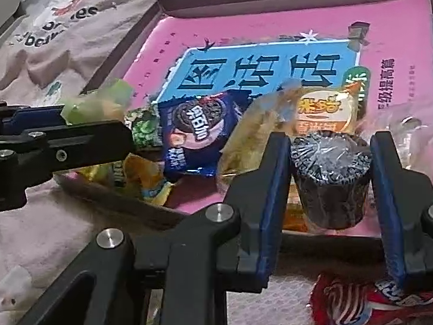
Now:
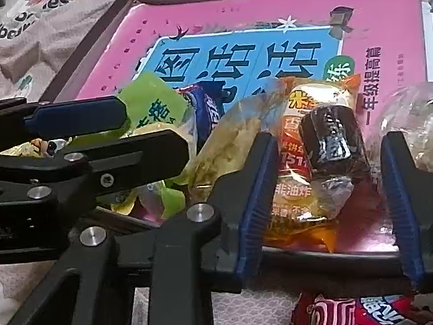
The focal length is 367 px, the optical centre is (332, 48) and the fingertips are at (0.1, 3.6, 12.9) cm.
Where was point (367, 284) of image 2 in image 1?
[378, 265]
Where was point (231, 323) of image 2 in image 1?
[255, 305]
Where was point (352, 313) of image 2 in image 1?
[364, 291]
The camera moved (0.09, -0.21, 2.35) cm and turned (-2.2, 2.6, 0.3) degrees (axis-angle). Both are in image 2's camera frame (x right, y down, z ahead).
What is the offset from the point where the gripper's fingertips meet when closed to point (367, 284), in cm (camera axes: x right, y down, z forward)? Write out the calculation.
In image 1: (378, 265)
Lens distortion: too large to triangulate
Estimated depth ~ 13.4 cm
Right of the camera ~ 1.5 cm
Down from the camera ~ 10.2 cm
From the fingertips = (right, down, depth) - fingertips = (1.5, 10.2, 13.4) - (0.1, 3.6, 12.9) = (1.4, 6.6, 0.5) cm
Would the fingertips close on that exact spot? no
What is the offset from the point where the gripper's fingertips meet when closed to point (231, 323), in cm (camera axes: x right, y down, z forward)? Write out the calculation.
In image 1: (255, 305)
Lens distortion: too large to triangulate
Estimated depth ~ 12.7 cm
Right of the camera ~ -4.5 cm
Down from the camera ~ 12.4 cm
From the fingertips = (right, down, depth) - fingertips = (-4.5, 12.4, 12.7) - (0.1, 3.6, 12.9) = (-4.6, 8.8, -0.2) cm
Would the fingertips close on that exact spot? no
